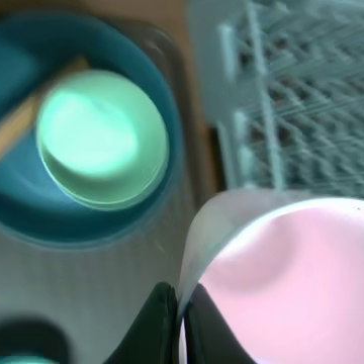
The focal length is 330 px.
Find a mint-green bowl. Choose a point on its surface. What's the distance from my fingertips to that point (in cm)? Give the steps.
Where the fingertips would meet: pixel (171, 299), depth ≈ 9.5 cm
Mint-green bowl: pixel (102, 137), depth ≈ 32.6 cm
Ahead = object depth - fingertip depth = 32.6 - 9.5 = 23.1 cm
Right of the fingertips ≈ -7.1 cm
Down from the fingertips ≈ -7.9 cm
Distance = sqrt(ahead^2 + right^2 + down^2) = sqrt(23.1^2 + (-7.1)^2 + (-7.9)^2) = 25.4 cm
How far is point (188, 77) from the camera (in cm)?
39.6
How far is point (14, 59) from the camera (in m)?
0.284
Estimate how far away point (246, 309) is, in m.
0.147
